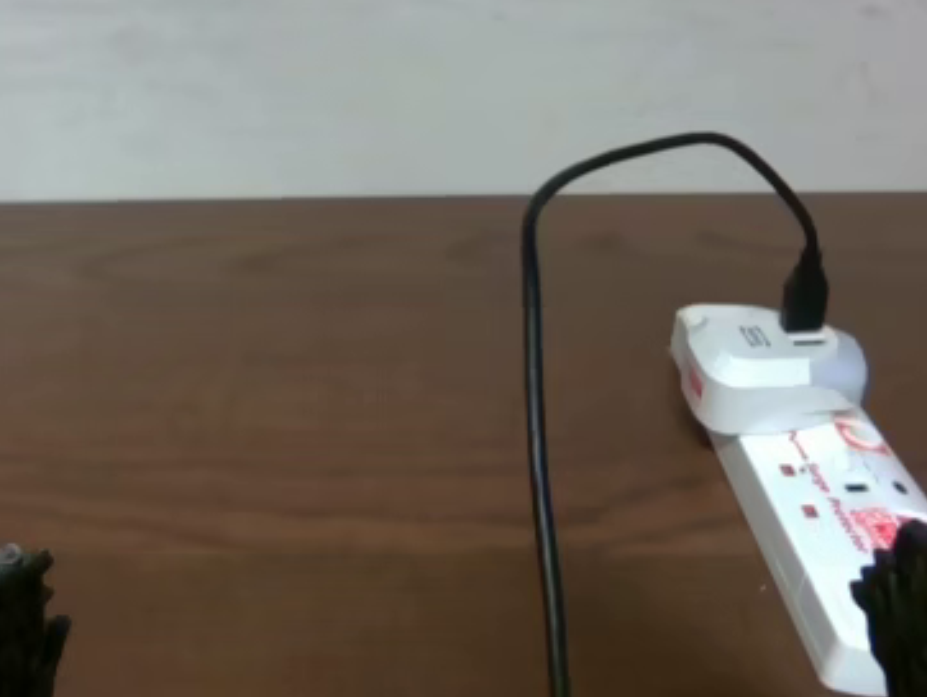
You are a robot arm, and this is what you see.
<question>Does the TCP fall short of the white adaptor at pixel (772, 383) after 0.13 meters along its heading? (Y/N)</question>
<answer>Y</answer>
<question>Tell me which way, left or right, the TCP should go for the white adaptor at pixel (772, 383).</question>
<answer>Right</answer>
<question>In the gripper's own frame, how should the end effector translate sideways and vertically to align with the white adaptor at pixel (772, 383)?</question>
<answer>0.129 meters to the right and 0.088 meters down</answer>
